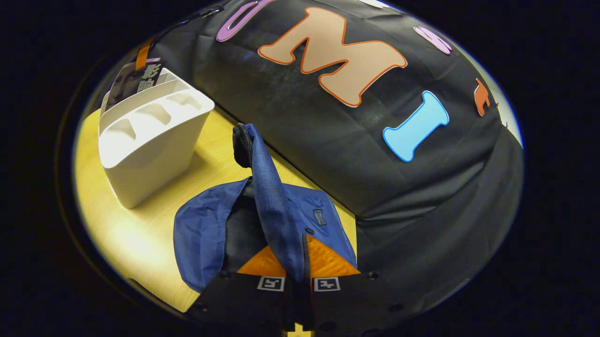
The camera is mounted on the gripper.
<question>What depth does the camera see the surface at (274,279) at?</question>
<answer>It's 0.062 m away.</answer>
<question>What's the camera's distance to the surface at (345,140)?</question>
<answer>It's about 0.474 m away.</answer>
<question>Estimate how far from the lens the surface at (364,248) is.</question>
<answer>The camera is 0.778 m from the surface at (364,248).</answer>
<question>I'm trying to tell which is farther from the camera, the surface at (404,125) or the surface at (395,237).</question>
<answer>The surface at (395,237) is the farther one.</answer>
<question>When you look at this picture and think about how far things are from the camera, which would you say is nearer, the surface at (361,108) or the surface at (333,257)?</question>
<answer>It looks like the surface at (333,257) is nearer.</answer>
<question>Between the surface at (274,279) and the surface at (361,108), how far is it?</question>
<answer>Just about 0.495 m.</answer>
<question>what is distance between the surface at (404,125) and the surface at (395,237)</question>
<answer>Somewhere around 0.689 m.</answer>
